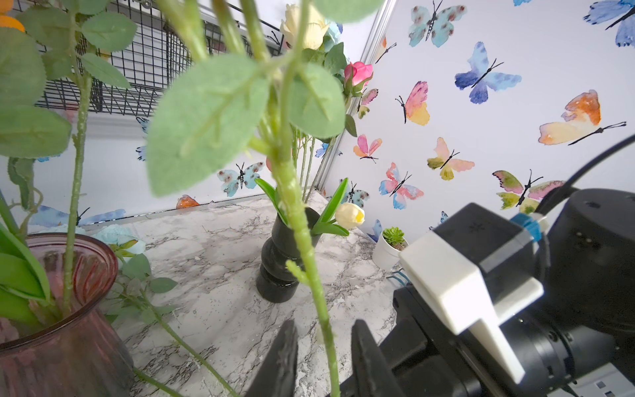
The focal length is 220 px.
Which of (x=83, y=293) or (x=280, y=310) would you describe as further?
(x=280, y=310)

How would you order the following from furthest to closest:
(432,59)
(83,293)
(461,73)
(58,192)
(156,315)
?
(432,59)
(461,73)
(58,192)
(156,315)
(83,293)

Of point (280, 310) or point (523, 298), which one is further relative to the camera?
point (280, 310)

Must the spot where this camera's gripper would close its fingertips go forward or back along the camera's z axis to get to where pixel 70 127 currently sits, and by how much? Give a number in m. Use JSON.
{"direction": "forward", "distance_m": 0.066}

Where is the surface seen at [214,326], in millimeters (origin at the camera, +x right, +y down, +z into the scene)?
(-184, 201, 386)

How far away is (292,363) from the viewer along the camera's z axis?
0.078 metres

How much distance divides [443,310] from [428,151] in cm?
70.5

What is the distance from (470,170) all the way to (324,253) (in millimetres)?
472

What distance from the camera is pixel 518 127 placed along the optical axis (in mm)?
556

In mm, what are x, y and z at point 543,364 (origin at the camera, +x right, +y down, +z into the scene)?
(125, 84, 124)

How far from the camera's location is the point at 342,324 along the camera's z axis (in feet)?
1.588

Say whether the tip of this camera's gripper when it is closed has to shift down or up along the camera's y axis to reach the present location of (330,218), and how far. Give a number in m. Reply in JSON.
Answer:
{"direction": "up", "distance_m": 0.025}

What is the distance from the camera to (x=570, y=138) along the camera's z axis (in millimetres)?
504

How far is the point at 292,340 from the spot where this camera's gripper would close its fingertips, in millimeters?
17

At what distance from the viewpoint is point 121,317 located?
0.337 m

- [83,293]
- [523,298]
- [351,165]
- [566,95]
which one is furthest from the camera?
[351,165]

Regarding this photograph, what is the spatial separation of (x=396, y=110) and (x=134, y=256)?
2.550ft

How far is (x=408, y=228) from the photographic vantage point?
2.540 feet

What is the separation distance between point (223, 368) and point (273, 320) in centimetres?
11.0

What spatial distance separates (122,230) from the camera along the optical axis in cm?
46.0

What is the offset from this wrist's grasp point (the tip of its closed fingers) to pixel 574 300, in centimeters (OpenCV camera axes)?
(14.0, 0.0, 2.7)

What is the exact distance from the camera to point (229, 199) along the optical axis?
68.4 centimetres

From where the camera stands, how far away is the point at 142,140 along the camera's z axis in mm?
452

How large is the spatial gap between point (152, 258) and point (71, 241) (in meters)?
0.279

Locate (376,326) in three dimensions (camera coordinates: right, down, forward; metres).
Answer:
(0.128, 0.267, 0.512)

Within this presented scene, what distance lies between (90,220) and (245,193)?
1.157 feet

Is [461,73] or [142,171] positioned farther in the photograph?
[461,73]
